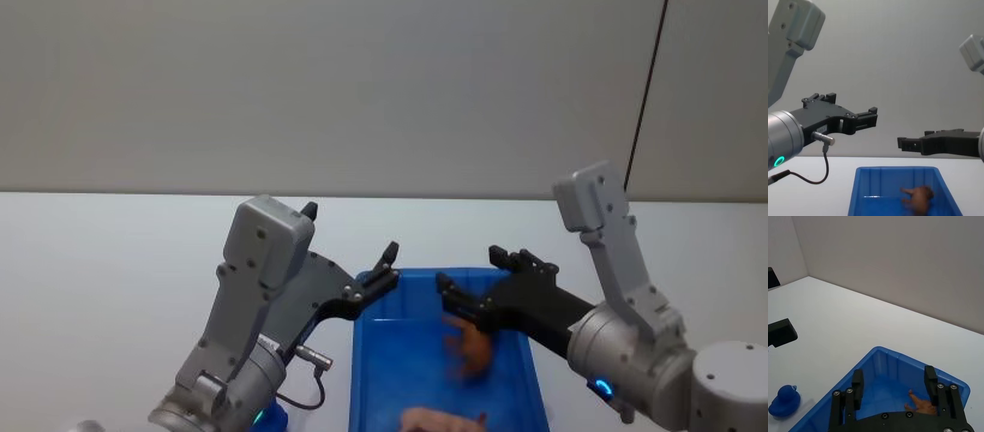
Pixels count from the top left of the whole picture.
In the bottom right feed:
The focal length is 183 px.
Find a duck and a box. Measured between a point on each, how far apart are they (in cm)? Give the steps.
Duck: pixel (784, 402), depth ≈ 31.3 cm
Box: pixel (880, 352), depth ≈ 34.1 cm
Gap in the image plane ≈ 18.5 cm
Depth gap = 34.1 - 31.3 = 2.8 cm
Total distance = √(gap in the image plane² + depth gap²) = √(18.5² + 2.8²) = 18.7 cm
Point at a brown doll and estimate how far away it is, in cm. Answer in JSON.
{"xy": [919, 404], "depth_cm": 29.3}
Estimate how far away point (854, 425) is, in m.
0.108
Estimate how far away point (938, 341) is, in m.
0.456
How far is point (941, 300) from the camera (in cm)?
50.3
